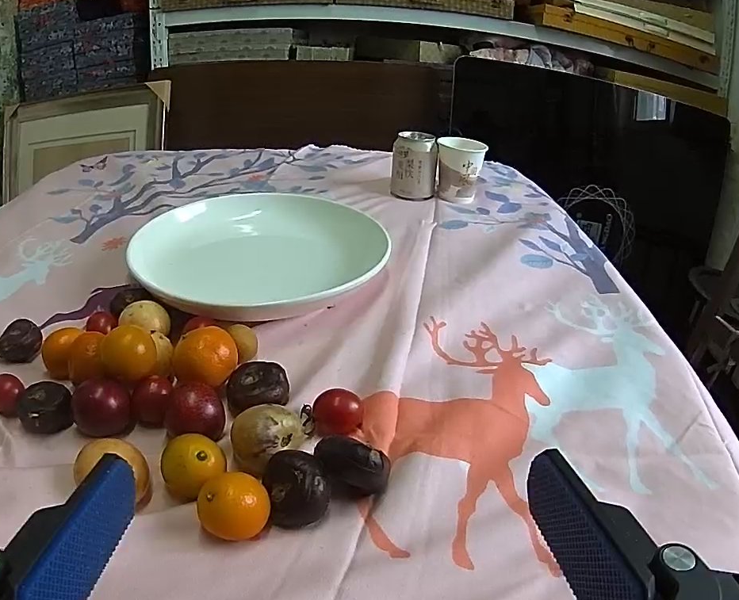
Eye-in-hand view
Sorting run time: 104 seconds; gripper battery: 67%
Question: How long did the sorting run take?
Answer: The sorting run took 104 seconds.

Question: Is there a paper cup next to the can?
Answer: Yes, there is.

Question: Work out which of the spot at column 561, row 34 and the spot at column 5, row 542 is closer to the camera.
Answer: The spot at column 5, row 542

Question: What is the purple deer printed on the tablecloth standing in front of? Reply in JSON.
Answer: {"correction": "No deer on the tablecloth is purple; the one in front is orange-red", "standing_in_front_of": "a pale blue deer"}

Question: Give me the depth of the tablecloth seen at column 491, row 572.
Answer: Approx. 209 millimetres

Question: How far is the spot at column 407, row 477 to the orange seen at column 233, row 506?
Answer: Approx. 101 millimetres

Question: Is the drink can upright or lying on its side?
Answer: Upright.

Question: What's the depth of the orange seen at column 233, row 506 in this frame?
Answer: Approx. 209 millimetres

